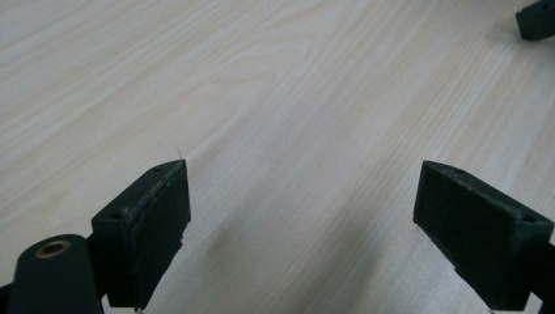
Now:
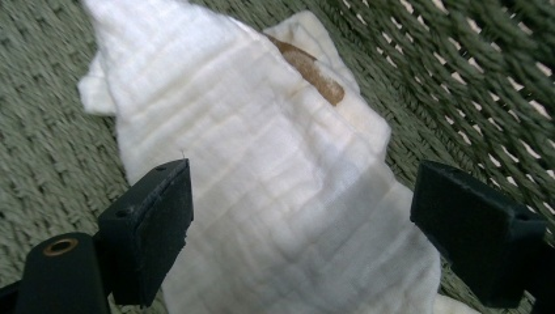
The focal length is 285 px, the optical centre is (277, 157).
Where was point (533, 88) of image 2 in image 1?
out of view
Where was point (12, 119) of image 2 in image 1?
out of view
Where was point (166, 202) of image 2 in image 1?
on the gripper
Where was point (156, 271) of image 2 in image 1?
on the gripper
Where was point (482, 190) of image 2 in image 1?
on the gripper
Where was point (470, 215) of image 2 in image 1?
on the gripper
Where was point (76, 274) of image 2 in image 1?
on the gripper
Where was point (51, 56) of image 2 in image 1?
out of view
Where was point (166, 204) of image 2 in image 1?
on the gripper
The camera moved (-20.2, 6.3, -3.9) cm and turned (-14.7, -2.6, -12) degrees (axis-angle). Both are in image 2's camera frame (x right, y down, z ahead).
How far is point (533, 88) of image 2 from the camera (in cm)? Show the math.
Same point in image 1: out of view, so can't triangulate
Depth ~ 9.4 cm
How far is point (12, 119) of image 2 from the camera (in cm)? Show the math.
Same point in image 1: out of view, so can't triangulate
Depth ~ 14.8 cm
